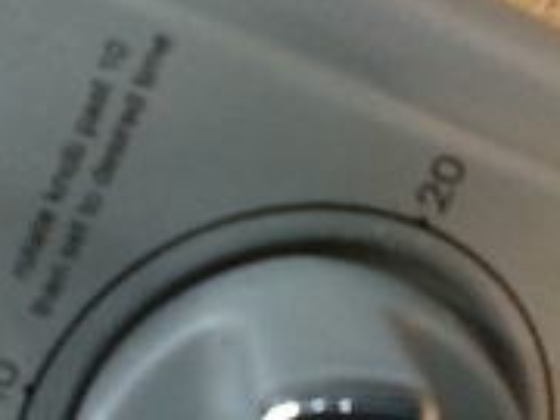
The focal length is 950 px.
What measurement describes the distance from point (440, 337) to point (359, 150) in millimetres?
15

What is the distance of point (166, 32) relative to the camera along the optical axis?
6.3cm

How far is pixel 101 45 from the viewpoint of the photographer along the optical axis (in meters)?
0.06

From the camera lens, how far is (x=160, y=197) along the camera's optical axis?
2.61 inches

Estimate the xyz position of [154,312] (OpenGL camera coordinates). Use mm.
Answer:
(-9, -7, -69)

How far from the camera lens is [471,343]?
0.242 ft

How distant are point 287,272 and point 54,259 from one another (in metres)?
0.02

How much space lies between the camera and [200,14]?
6.3cm

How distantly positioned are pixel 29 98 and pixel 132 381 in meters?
0.02

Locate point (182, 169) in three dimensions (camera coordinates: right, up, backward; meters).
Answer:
(-0.007, 0.003, -0.066)

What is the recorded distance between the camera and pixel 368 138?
0.225ft

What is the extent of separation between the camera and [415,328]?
0.07 metres

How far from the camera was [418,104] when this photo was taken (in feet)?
0.23

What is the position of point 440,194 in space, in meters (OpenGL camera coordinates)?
(0.012, 0.001, -0.072)

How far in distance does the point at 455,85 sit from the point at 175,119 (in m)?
0.02

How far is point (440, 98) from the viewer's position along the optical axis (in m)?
0.07

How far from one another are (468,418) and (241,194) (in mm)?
24
